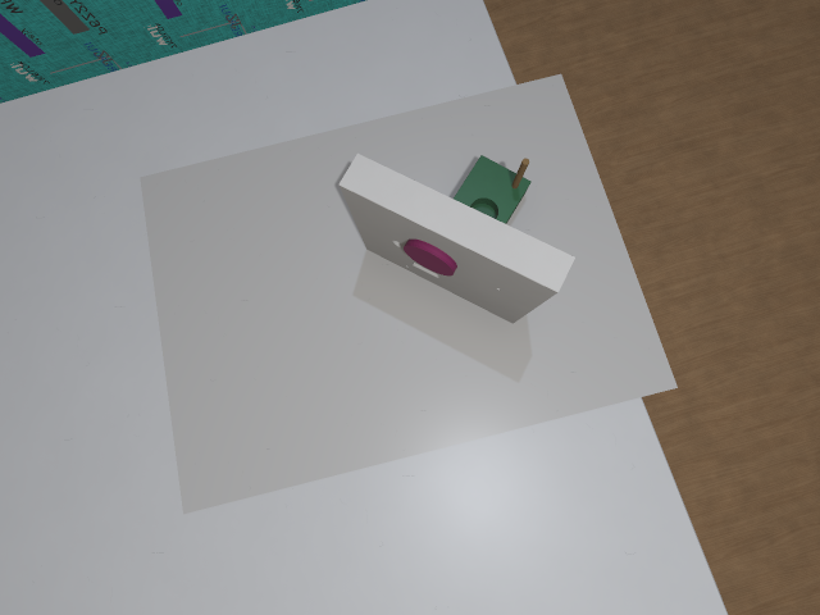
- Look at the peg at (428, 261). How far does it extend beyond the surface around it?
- About 7mm.
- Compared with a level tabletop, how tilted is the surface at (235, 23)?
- About 90 deg.
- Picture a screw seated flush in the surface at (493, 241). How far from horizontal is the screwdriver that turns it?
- About 90 deg.
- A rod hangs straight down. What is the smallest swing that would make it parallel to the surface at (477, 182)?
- About 90 deg.
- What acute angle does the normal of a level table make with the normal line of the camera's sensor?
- About 11 deg.
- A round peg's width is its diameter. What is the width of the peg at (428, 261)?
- About 53mm.
